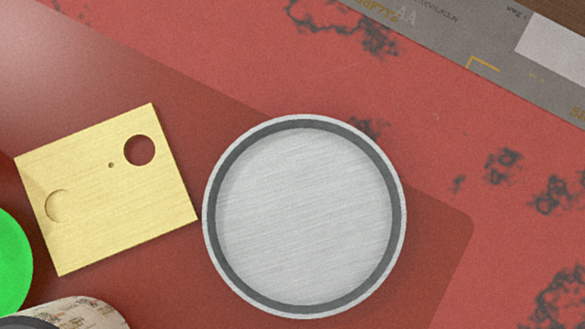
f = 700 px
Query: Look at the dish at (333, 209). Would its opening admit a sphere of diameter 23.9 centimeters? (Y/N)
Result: N
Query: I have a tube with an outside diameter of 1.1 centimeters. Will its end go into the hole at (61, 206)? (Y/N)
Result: Y
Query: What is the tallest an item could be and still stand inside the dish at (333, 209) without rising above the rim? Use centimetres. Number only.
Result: 1.9
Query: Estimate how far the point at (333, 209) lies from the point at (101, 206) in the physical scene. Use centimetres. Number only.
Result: 15.2
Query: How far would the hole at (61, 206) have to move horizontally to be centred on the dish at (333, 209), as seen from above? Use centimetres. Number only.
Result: 15.8
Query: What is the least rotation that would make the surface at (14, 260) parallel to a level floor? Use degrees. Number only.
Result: 39
